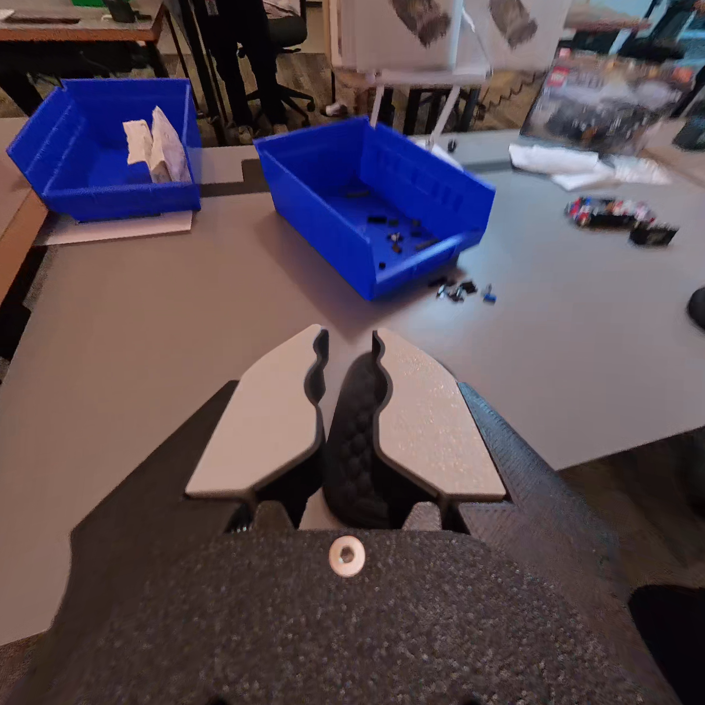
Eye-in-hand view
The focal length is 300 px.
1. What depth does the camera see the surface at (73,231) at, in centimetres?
45.0 centimetres
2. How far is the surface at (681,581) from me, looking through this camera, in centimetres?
82.6 centimetres
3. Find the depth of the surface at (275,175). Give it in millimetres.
424 millimetres
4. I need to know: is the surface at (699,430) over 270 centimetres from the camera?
no
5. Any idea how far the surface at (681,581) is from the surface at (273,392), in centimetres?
135.2 centimetres
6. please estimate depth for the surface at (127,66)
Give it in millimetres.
1260 millimetres
